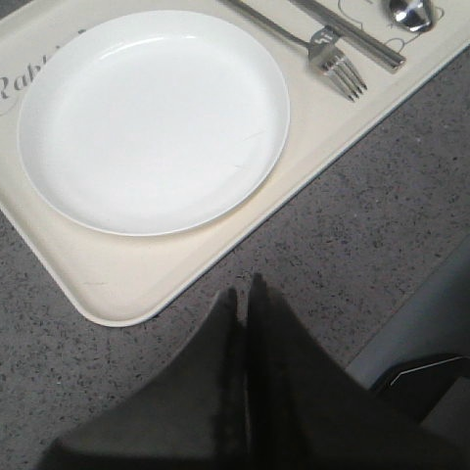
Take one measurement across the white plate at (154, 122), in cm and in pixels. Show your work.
Actual size ≈ 18.3 cm
Edges: (19, 122), (288, 122)
Size in pixels = 288 − 19 = 269 px
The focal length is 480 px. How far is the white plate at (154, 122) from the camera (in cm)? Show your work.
Distance = focal length × actual size / size in pixels = 480 × 18.3 / 269 = 32.7 cm
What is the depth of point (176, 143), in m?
0.335
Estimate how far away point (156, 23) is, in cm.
36.8
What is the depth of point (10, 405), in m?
0.270
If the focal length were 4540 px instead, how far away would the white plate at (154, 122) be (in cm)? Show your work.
Distance = focal length × actual size / size in pixels = 4540 × 18.3 / 269 = 308.9 cm
